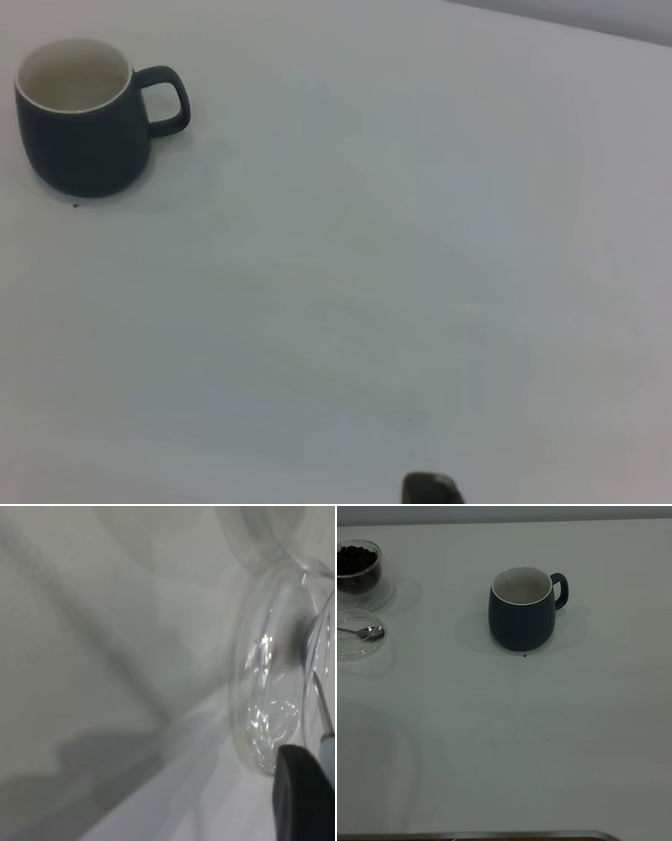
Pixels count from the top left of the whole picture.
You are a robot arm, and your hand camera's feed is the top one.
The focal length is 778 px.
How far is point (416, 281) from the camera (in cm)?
56.7
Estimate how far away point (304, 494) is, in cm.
48.2
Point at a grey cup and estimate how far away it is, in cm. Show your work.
Position in the image: (82, 130)
Endpoints: (35, 168), (131, 64)
Span in the image = √((131 - 35)² + (168 - 64)²) = 142 px
Actual span ≈ 10.7 cm
Depth = focal length × actual span / span in the image = 778 × 10.7 / 142 = 58.6 cm
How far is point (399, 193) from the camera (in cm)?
60.9
